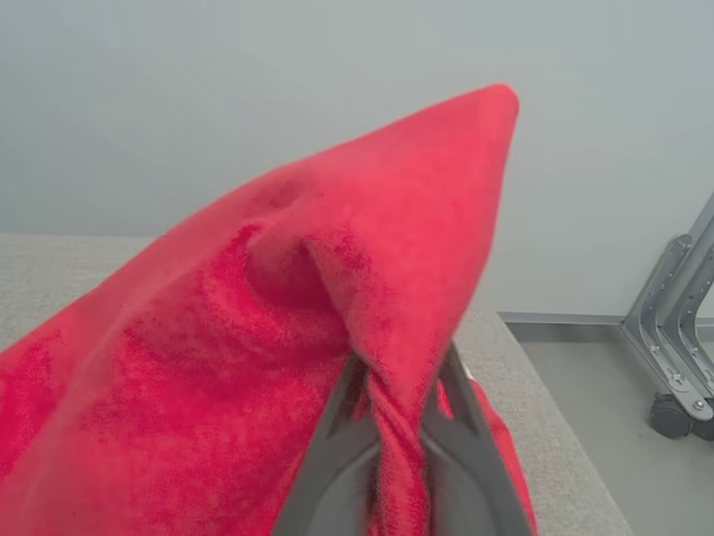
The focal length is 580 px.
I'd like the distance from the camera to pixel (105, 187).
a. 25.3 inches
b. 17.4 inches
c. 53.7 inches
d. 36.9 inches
a.
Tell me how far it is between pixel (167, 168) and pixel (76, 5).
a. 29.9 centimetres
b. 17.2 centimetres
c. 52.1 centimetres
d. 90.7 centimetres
b.
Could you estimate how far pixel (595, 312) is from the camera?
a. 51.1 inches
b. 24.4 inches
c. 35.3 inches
c.
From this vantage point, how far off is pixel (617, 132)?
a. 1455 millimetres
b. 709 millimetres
b.
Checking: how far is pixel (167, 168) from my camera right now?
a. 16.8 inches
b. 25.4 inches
b.
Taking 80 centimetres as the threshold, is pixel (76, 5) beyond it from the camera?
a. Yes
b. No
b.
